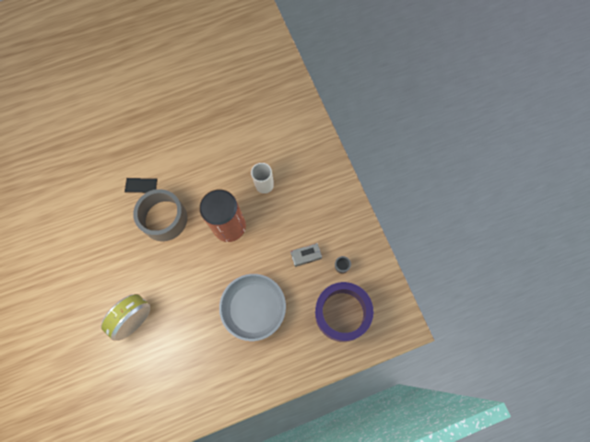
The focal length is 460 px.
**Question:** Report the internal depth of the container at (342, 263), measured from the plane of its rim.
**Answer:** 23 millimeters

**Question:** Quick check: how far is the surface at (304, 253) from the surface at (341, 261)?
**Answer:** 73 millimeters

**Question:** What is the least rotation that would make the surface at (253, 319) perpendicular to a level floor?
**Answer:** 90 degrees

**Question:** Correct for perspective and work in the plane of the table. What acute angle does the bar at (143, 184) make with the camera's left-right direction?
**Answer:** 2 degrees

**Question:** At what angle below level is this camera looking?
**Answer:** 72 degrees

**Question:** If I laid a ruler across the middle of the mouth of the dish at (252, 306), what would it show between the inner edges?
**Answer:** 113 millimeters

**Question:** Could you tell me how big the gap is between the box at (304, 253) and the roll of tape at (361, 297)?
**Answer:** 59 millimeters

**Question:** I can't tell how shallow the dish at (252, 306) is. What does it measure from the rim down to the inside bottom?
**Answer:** 24 millimeters

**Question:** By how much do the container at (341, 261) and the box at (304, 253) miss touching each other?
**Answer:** 26 millimeters

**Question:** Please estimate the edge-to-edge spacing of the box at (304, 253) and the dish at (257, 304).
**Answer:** 49 millimeters

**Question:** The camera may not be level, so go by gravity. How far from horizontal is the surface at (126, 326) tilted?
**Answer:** 89 degrees

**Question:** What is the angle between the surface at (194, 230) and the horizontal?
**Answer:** 0 degrees

